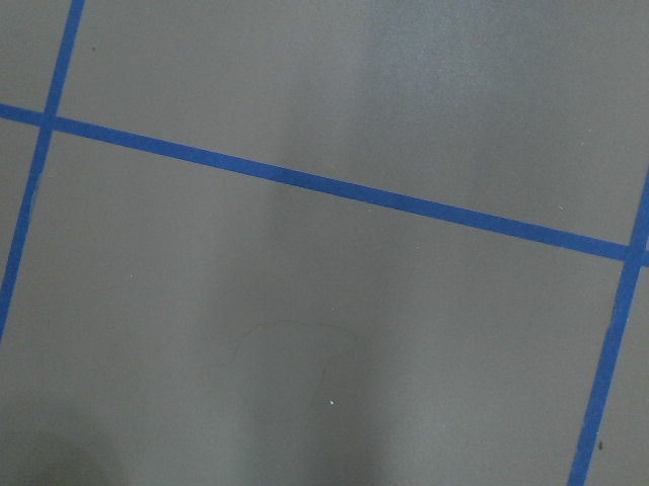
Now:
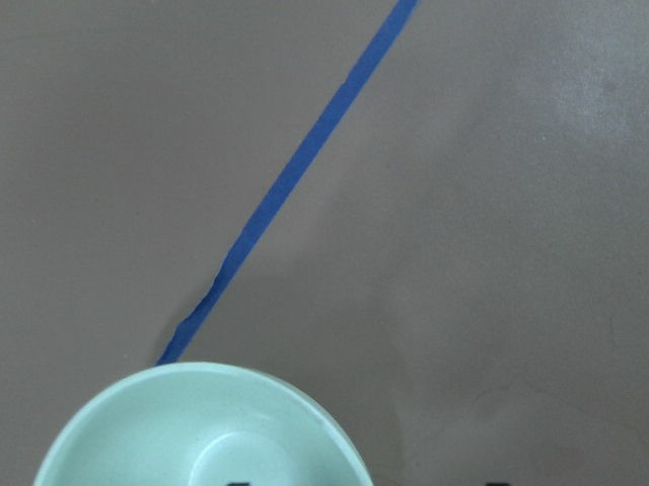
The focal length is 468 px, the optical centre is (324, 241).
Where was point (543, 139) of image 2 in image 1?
[136, 271]
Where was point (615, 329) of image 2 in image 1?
[211, 375]
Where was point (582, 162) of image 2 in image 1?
[162, 278]
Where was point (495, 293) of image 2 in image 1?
[139, 376]
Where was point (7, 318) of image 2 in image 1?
out of view
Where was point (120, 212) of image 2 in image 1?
out of view
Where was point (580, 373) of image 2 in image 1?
[201, 408]
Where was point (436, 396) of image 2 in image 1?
[126, 452]
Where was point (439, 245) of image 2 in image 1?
[98, 358]
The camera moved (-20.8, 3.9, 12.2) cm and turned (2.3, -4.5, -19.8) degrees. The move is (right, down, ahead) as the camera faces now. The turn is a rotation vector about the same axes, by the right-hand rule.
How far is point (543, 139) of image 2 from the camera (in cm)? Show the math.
Match in image 1: (136, 271)
Lens distortion: small
Without the rotation = (136, 271) rotated by (-2.3, 4.5, 19.8) degrees = (174, 231)
Shift in x = 174 - 543 = -369 px
Pixels from centre = 174 - 324 = -150 px
Depth = (focal length * move right - pixels from centre * move ahead) / shift = (468 * (-20.8) - (-150) * 12.2) / (-369) = (-9734.4 - (-1830)) / (-369) = -7904.4 / (-369) = 21.4 cm
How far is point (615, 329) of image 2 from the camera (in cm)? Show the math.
Match in image 1: (211, 375)
Lens distortion: small
Without the rotation = (211, 375) rotated by (-2.3, 4.5, 19.8) degrees = (206, 353)
Shift in x = 206 - 615 = -409 px
Pixels from centre = 206 - 324 = -118 px
Depth = (focal length * move right - pixels from centre * move ahead) / shift = (468 * (-20.8) - (-118) * 12.2) / (-409) = (-9734.4 - (-1439.6)) / (-409) = -8294.8 / (-409) = 20.3 cm
